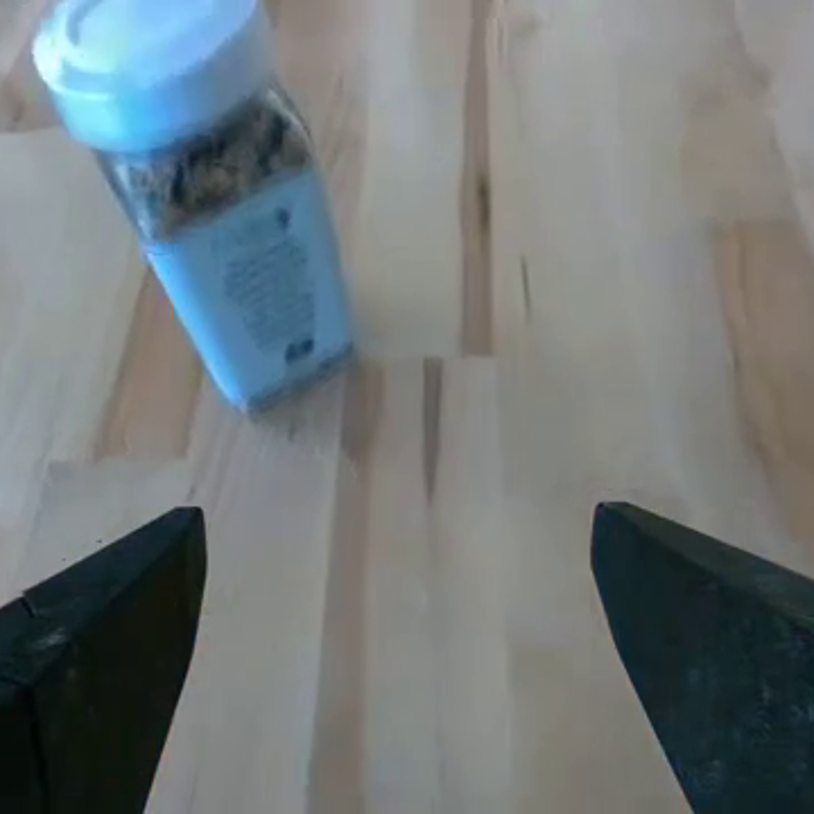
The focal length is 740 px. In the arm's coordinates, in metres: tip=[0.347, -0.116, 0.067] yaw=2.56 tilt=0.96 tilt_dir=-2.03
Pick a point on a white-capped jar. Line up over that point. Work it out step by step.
White-capped jar: pixel (154, 66)
Going straight down, the gripper lands at: (422, 674)
Offset right in the image ~ -0.034 m
Offset up in the image ~ 0.078 m
Image right, in the arm's axes = (cos(yaw), sin(yaw)) = (cos(2.56), sin(2.56)) = (-0.836, 0.549)
Image up, in the arm's axes = (-sin(yaw), cos(yaw)) = (-0.549, -0.836)
Move = offset right * image right + offset up * image up = -0.034 * (-0.836, 0.549) + 0.078 * (-0.549, -0.836) = (-0.014, -0.084) m
Target = tip + move = (0.347, -0.116) + (-0.014, -0.084) = (0.333, -0.200) m
Length of the move = sqrt((-0.014)**2 + (-0.084)**2) = 0.085 m
Already lined up (within 0.02 m)? 0.085 >= 0.02, so no
